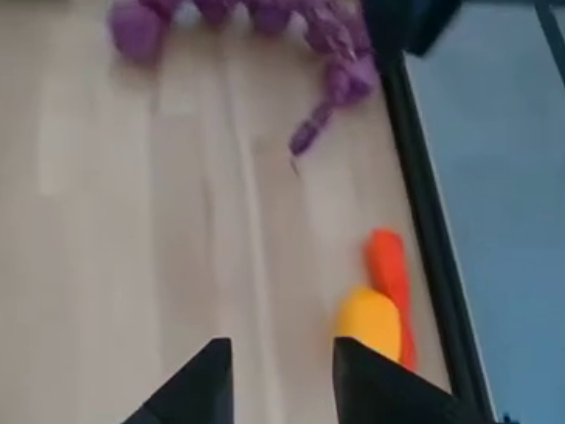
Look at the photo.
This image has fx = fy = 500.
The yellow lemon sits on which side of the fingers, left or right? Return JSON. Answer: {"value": "right"}
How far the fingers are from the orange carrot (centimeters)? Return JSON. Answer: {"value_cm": 34}
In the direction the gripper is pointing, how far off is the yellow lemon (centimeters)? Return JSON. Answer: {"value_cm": 26}
